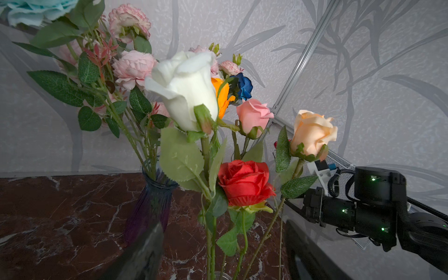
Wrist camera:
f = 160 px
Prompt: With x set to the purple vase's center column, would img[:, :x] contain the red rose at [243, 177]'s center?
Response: no

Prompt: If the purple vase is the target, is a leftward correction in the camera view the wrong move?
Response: no

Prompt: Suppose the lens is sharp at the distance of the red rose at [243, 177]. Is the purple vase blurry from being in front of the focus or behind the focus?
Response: behind the focus

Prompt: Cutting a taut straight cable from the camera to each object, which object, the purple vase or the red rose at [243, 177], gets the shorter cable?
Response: the red rose

